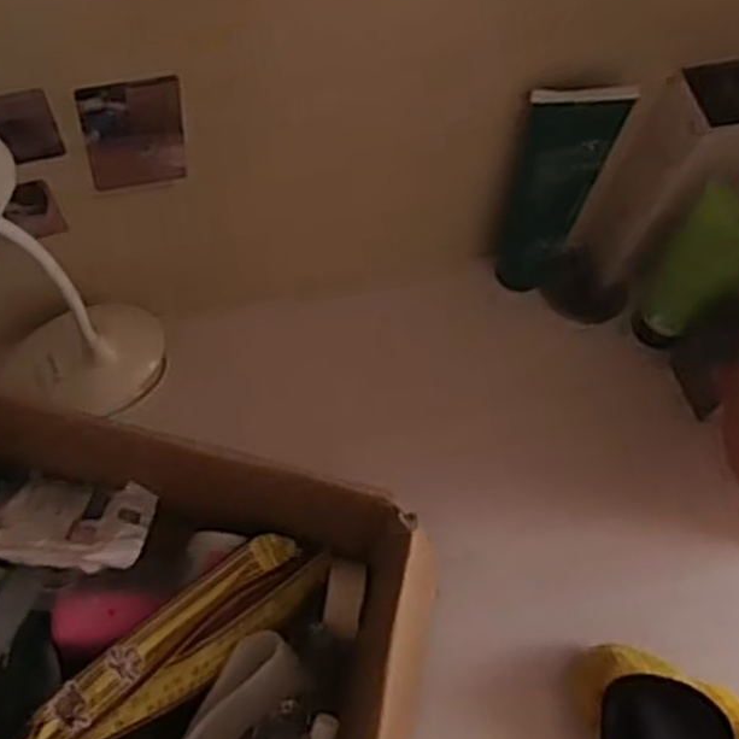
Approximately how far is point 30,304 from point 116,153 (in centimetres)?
12.6

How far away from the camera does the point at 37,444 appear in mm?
520

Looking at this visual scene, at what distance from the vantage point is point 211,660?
1.623 feet

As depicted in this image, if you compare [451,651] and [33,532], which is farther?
[451,651]

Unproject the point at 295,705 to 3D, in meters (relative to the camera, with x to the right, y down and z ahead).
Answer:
(-0.043, 0.192, 0.535)

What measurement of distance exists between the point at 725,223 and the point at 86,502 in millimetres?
415

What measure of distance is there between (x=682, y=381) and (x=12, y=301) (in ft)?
1.49

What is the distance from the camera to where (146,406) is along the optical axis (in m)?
0.62

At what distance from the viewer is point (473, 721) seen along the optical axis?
56.0 centimetres

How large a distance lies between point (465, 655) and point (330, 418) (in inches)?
7.33

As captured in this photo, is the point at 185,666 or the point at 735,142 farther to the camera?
the point at 735,142

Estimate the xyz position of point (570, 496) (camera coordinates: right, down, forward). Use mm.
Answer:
(141, 90, 684)

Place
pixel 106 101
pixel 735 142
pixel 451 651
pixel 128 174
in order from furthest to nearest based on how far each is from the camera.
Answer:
pixel 451 651, pixel 735 142, pixel 128 174, pixel 106 101

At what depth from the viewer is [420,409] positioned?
2.278ft

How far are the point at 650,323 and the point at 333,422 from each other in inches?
9.14

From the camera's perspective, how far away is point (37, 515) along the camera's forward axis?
1.699 ft

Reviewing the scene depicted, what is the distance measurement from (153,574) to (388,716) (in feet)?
0.54

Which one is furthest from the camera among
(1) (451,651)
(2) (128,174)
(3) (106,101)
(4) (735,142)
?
(1) (451,651)

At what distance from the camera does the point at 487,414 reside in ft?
2.29

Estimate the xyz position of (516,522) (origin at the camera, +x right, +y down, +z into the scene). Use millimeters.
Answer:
(103, 109, 683)

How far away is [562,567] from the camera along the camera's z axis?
26.40 inches

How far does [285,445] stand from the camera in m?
0.66

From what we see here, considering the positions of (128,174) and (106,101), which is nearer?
(106,101)
